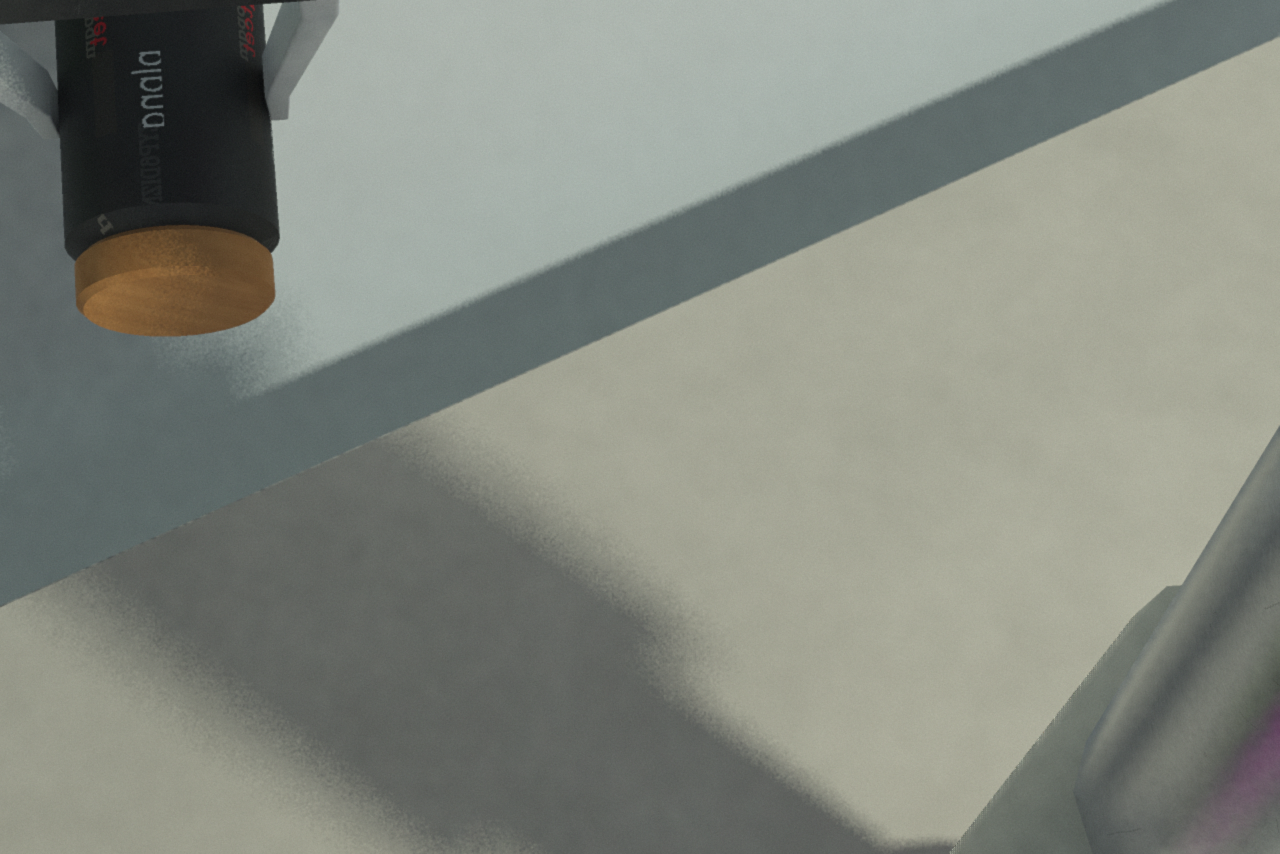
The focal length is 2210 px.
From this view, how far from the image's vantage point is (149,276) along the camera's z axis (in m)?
0.618

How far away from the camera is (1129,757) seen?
0.489m

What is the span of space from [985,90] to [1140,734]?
630 mm

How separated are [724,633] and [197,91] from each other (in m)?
0.304

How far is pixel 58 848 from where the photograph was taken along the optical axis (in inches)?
30.54

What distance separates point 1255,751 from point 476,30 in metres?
0.503

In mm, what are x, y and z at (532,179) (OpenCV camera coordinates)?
(-46, -105, 936)

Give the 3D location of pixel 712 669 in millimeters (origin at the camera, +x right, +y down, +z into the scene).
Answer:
(27, 90, 818)

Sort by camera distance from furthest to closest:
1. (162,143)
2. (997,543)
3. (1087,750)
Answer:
(997,543) > (162,143) > (1087,750)

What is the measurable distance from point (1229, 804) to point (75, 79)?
0.384m

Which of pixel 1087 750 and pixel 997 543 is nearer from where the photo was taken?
pixel 1087 750

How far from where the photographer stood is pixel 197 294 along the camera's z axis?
0.636m

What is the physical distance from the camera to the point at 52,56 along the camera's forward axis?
749mm

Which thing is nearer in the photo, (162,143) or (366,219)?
(162,143)

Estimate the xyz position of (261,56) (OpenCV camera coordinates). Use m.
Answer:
(-0.113, -0.110, 0.659)

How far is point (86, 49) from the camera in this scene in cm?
63.8

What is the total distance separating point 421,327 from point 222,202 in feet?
1.151

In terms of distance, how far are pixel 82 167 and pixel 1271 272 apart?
51.6 cm

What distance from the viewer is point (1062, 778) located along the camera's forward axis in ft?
1.776

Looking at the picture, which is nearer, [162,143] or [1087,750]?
[1087,750]

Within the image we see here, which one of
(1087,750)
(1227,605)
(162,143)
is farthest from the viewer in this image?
(162,143)

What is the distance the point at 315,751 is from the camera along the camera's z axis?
79.8 cm

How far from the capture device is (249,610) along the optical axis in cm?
83.0
